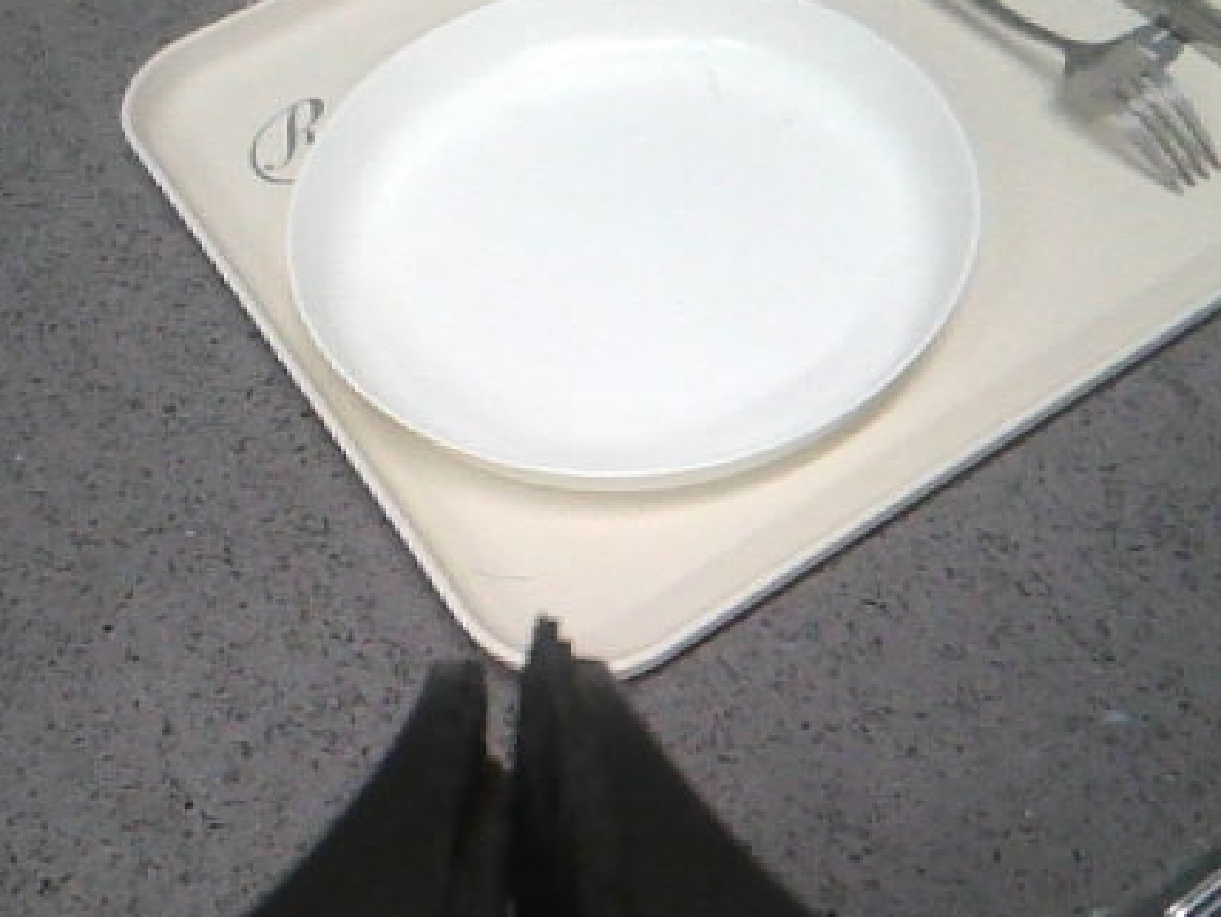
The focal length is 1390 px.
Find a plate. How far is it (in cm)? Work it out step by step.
Pixel: (628, 228)
Edge pixels: (291, 231), (978, 231)
Size in pixels = 978 - 291 = 687 px
Real size: about 18.2 cm
Distance = focal length * real size / size in pixels = 1390 * 18.2 / 687 = 36.8 cm
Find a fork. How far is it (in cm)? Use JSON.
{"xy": [1114, 78], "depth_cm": 38.3}
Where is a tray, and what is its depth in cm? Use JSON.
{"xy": [1097, 265], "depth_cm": 36.4}
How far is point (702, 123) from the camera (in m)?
0.409
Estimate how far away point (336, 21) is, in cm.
46.1
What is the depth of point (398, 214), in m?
0.403
